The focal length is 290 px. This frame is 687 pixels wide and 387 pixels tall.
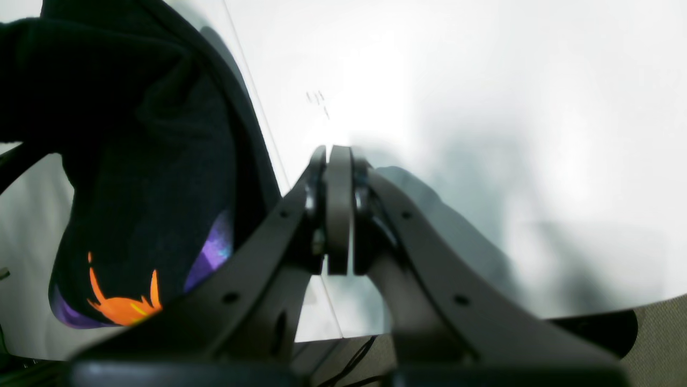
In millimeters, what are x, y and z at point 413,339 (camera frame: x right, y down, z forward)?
(16, 34, 68)

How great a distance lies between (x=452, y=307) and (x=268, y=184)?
12.5 cm

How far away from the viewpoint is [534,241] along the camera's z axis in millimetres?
118

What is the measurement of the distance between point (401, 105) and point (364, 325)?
115 millimetres

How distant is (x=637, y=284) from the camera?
10.6 centimetres

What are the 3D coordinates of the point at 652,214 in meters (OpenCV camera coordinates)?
(0.108, 0.007, 0.101)

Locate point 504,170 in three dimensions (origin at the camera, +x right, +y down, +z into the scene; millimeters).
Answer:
(65, -10, 119)

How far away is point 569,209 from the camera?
11.2 centimetres

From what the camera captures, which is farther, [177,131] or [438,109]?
[177,131]

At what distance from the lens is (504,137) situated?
0.117 meters

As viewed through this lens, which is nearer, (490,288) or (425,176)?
(490,288)

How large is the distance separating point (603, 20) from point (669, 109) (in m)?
0.037

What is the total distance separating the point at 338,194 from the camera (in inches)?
3.53

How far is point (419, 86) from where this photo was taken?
0.421 feet

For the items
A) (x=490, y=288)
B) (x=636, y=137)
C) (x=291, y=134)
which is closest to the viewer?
(x=490, y=288)

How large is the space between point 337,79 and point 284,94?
0.032m

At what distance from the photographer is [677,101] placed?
9.4 centimetres

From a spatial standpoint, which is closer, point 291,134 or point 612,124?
point 612,124

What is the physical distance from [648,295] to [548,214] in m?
0.043

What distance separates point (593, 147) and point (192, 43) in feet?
0.680

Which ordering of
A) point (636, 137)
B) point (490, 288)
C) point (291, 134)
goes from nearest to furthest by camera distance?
1. point (490, 288)
2. point (636, 137)
3. point (291, 134)

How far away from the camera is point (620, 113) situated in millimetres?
101

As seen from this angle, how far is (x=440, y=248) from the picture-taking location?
72 mm
